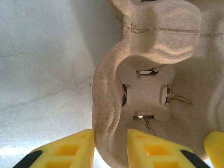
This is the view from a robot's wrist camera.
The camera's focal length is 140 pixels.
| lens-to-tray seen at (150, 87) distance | 0.143 m |
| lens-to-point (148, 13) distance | 0.084 m |
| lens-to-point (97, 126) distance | 0.090 m |
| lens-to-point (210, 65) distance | 0.109 m |
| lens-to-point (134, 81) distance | 0.139 m |
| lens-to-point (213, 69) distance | 0.107 m |
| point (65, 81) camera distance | 0.120 m |
